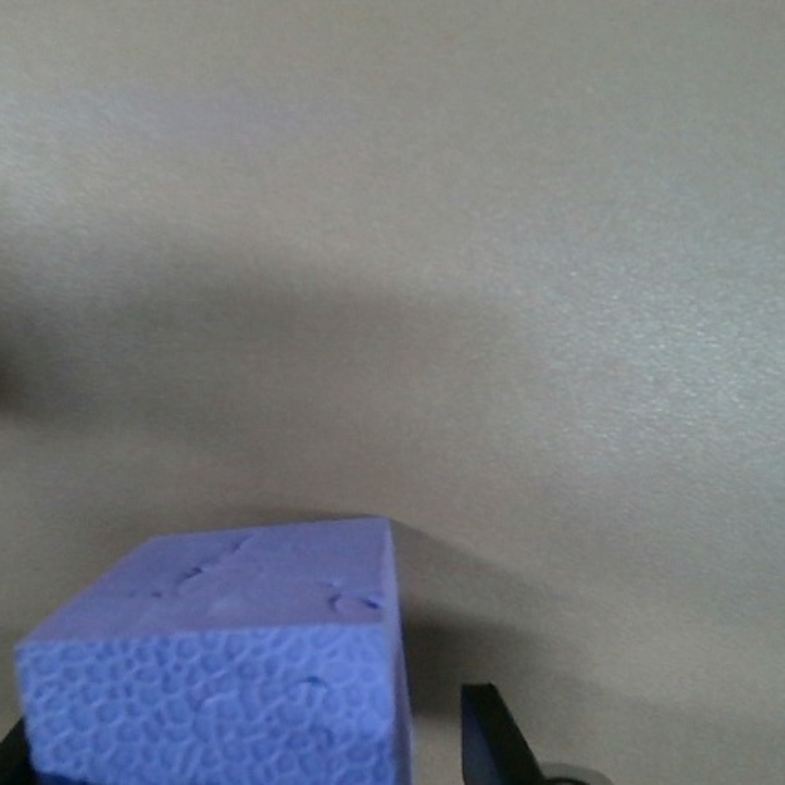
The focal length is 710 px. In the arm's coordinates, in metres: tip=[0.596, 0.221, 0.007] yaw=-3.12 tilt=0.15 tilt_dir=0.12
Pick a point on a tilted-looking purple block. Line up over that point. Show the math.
Tilted-looking purple block: pixel (215, 701)
Spot straight below the gripper: (273, 701)
Gap right in the picture ≈ 0.003 m
Gap up in the picture ≈ 0.027 m
Picture right, in the arm's axes = (cos(yaw), sin(yaw)) = (cos(-3.12), sin(-3.12)) = (-1.000, -0.022)
Picture up, in the arm's axes = (-sin(yaw), cos(yaw)) = (0.022, -1.000)
Move = gap right × picture right + gap up × picture up = 0.003 × (-1.000, -0.022) + 0.027 × (0.022, -1.000) = (-0.002, -0.027) m
New position = tip + move = (0.596, 0.221) + (-0.002, -0.027) = (0.594, 0.194) m
Distance to move = √((-0.002)² + (-0.027)²) = 0.027 m
Lined up before moving (within 0.02 m)? 0.027 ≥ 0.02, so no
